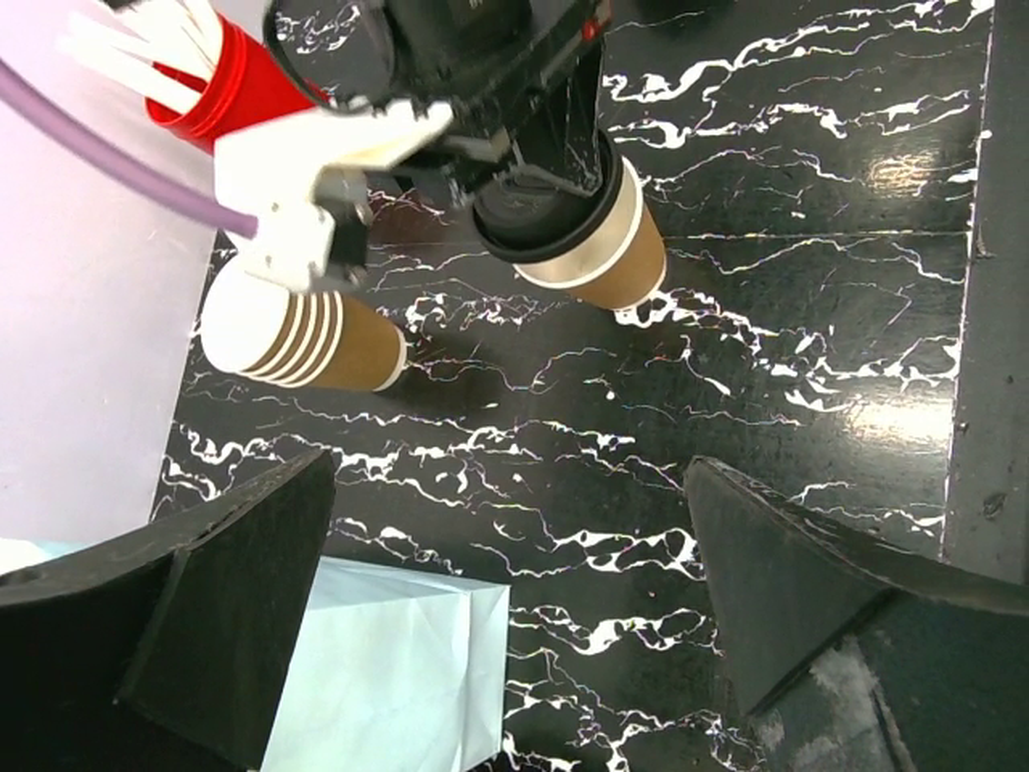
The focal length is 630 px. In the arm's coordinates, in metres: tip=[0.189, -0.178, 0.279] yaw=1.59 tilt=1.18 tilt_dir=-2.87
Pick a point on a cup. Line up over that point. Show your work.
Cup: at (624, 266)
Where the gripper would land: (740, 520)
Offset right in the image ≈ -0.039 m
Offset up in the image ≈ 0.141 m
Image right, in the arm's axes = (cos(yaw), sin(yaw)) = (cos(1.59), sin(1.59)) = (-0.019, 1.000)
Image up, in the arm's axes = (-sin(yaw), cos(yaw)) = (-1.000, -0.019)
Move = offset right × image right + offset up × image up = -0.039 × (-0.019, 1.000) + 0.141 × (-1.000, -0.019) = (-0.140, -0.042) m
Goal = tip + move = (0.189, -0.178) + (-0.140, -0.042) = (0.049, -0.220) m
Length of the move = √((-0.140)² + (-0.042)²) = 0.146 m
Lined up already (within 0.02 m)? 0.146 ≥ 0.02, so no
